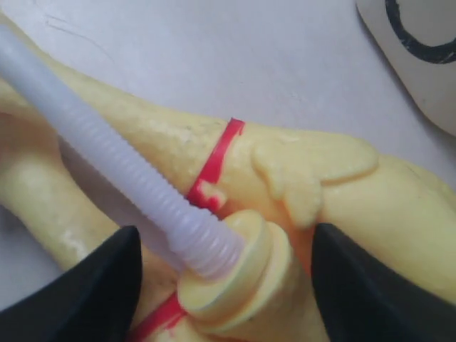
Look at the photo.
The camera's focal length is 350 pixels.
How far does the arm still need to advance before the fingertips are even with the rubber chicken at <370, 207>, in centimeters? 0.9
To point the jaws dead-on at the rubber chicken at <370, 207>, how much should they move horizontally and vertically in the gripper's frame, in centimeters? 5.2 right, then 1.1 up
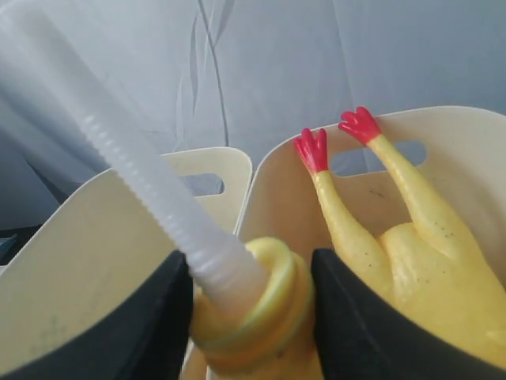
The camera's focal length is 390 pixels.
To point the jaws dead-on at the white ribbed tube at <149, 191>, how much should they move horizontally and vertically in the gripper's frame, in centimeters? 2.6 left, then 3.3 up
